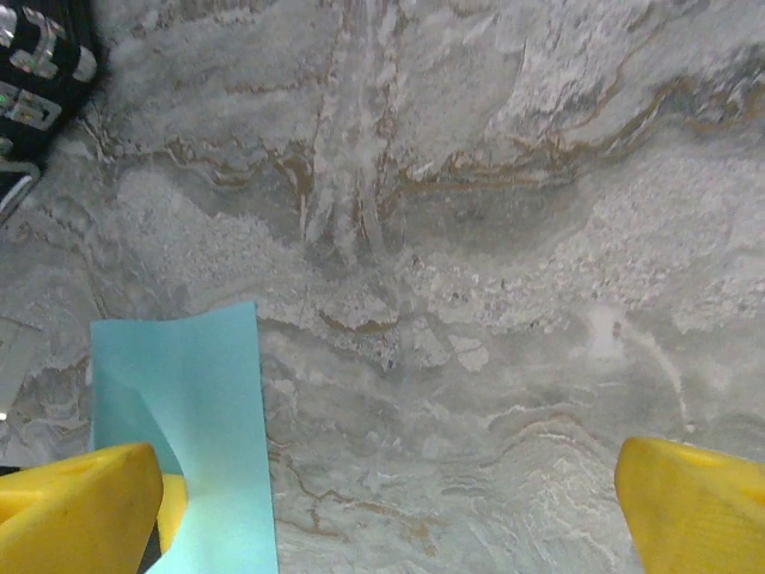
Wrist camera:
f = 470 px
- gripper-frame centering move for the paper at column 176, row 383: left: 116 millimeters; down: 86 millimeters
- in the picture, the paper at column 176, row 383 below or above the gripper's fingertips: above
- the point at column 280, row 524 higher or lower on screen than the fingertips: lower
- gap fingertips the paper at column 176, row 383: 202 millimeters
